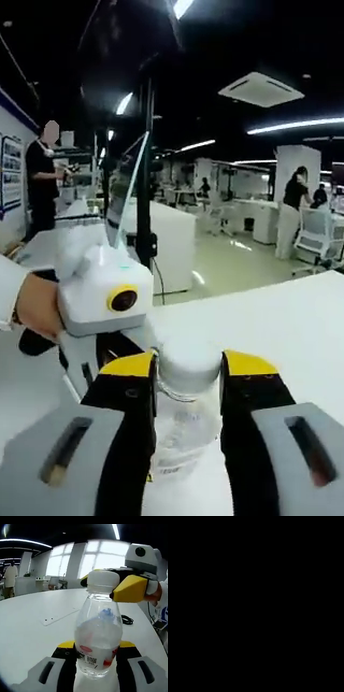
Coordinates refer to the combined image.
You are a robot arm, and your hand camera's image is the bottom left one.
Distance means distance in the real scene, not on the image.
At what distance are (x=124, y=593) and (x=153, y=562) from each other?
119 millimetres

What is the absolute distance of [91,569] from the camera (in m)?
2.517

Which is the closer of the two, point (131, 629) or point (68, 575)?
point (131, 629)

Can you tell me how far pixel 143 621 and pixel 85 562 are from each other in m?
2.816

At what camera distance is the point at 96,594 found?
70 mm

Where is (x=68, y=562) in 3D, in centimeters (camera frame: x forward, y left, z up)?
(288.8, 73.2, 196.7)

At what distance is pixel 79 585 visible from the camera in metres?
2.903

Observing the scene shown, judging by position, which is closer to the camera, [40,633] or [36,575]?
[40,633]

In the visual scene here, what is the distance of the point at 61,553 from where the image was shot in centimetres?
301.9

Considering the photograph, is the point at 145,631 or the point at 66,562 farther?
the point at 66,562

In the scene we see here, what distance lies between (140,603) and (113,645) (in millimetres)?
2598

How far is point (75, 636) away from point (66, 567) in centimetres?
359.4

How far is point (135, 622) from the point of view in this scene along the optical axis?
447mm

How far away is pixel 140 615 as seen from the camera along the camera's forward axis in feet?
1.951

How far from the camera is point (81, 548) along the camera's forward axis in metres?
2.469

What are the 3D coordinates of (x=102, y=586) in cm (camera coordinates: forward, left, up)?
(6.5, -1.6, 1.9)

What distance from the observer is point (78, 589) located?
1374 millimetres
